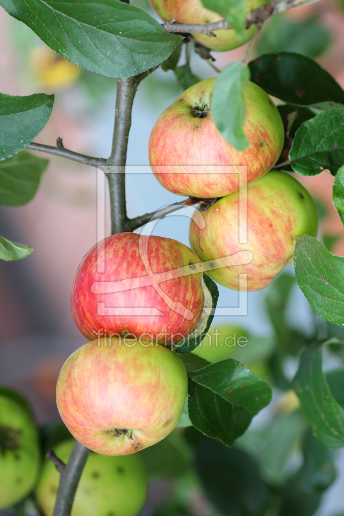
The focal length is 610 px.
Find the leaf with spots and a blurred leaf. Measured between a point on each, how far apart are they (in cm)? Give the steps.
Leaf with spots: at (225, 399), depth ~ 34.2 cm
Blurred leaf: at (231, 104), depth ~ 25.6 cm
Difference in the image plane ~ 14.5 cm
Depth difference = 34.2 - 25.6 = 8.6 cm
Distance = sqrt(difference in the image plane**2 + depth difference**2) = sqrt(14.5**2 + 8.6**2) = 16.9 cm
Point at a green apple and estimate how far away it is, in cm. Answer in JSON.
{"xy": [121, 394], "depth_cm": 29.7}
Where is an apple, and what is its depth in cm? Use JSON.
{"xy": [209, 145], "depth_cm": 32.2}
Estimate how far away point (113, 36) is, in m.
0.307
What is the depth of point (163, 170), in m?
0.341
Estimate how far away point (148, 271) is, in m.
0.319
